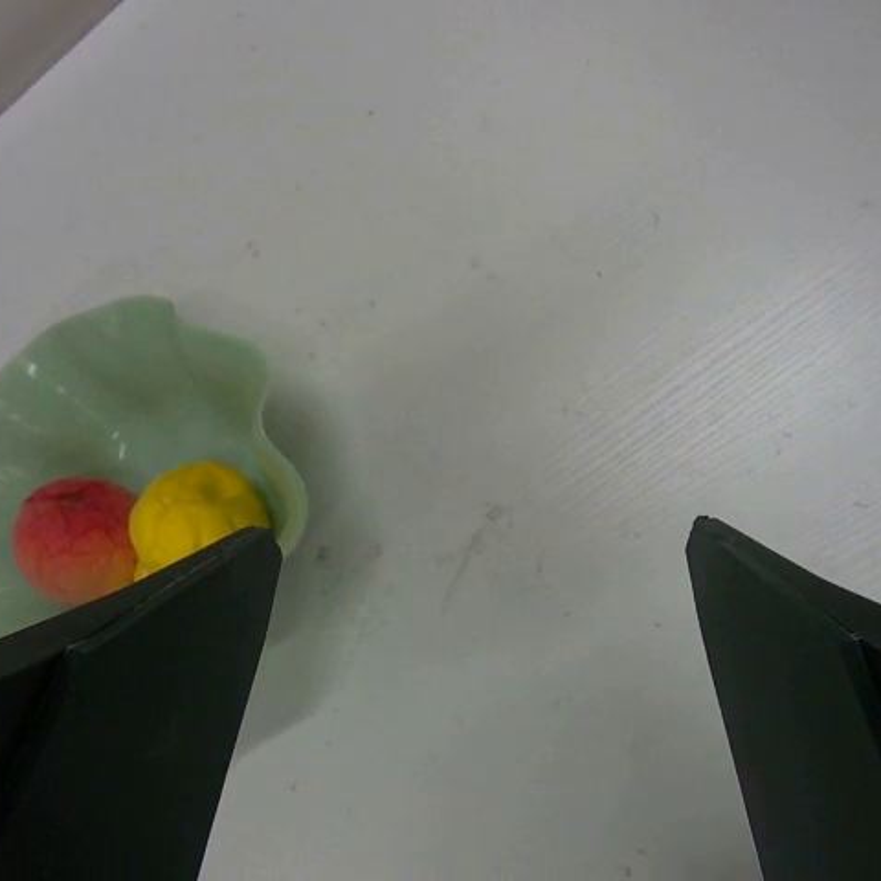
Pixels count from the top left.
Would a 36 centimeters advance of the TCP along its approach vector fall short of the bowl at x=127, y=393?
Options: Yes | No
Answer: No
How far is the peach in front of your fingers, counting only the direction they point?
Options: 21.6 centimeters | 10.7 centimeters
Answer: 10.7 centimeters
Relative to the gripper, is the bowl on the left?
Options: No | Yes
Answer: Yes
Looking at the image, is the peach situated on the gripper's left or right?
Options: left | right
Answer: left
